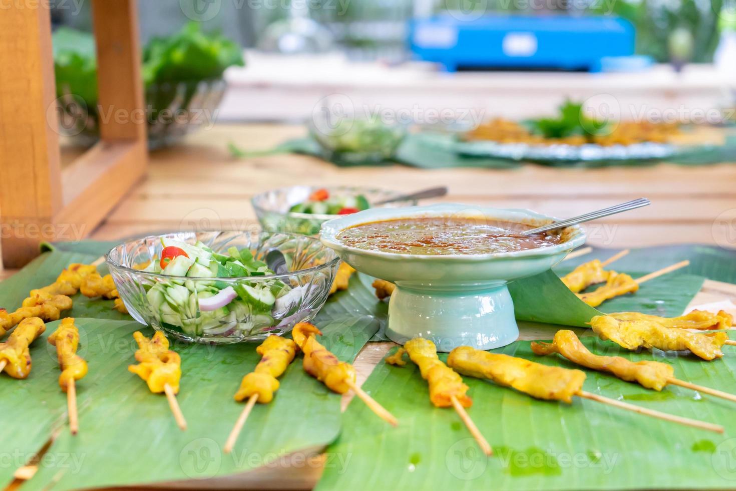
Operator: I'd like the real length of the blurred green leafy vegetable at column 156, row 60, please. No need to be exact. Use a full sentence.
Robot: Measured end to end, the blurred green leafy vegetable at column 156, row 60 is approximately 10 in.
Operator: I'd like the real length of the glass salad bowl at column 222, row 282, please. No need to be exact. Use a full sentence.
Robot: Measured end to end, the glass salad bowl at column 222, row 282 is approximately 6 in.
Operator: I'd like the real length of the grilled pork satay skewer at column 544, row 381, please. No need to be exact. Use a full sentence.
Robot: Measured end to end, the grilled pork satay skewer at column 544, row 381 is approximately 7 in.
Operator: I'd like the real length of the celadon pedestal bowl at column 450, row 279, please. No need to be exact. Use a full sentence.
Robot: Measured end to end, the celadon pedestal bowl at column 450, row 279 is approximately 7 in.
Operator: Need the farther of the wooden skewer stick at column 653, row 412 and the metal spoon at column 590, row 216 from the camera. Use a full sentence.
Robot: Of the pair the wooden skewer stick at column 653, row 412 and the metal spoon at column 590, row 216, the one farther out is the metal spoon.
